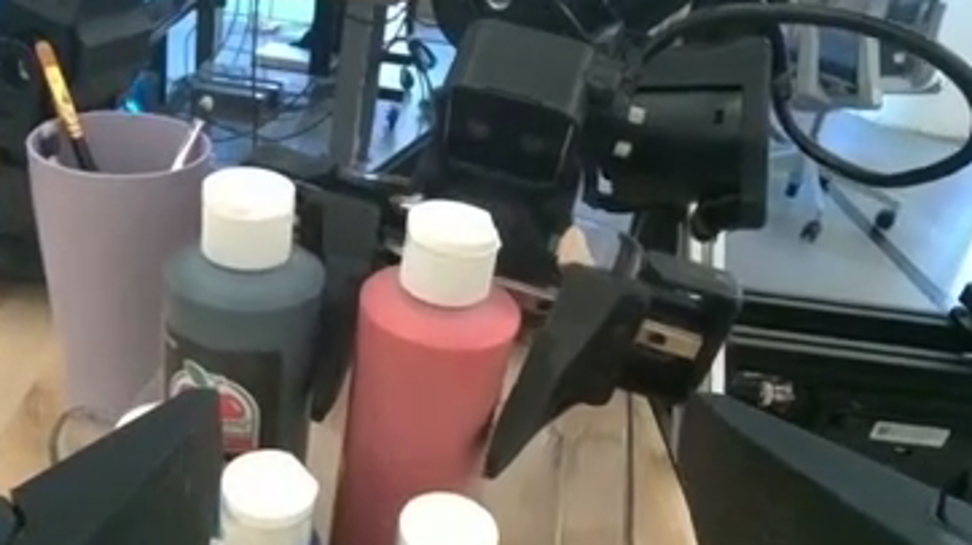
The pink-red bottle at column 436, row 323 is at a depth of 23 centimetres.
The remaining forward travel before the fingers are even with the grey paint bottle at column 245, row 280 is 14 centimetres.
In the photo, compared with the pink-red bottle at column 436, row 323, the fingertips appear lower.
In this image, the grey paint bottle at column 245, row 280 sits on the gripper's left.
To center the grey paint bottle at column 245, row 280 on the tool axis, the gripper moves 5 centimetres left and 3 centimetres down.
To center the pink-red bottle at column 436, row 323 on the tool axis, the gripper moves 1 centimetre right and 4 centimetres down.
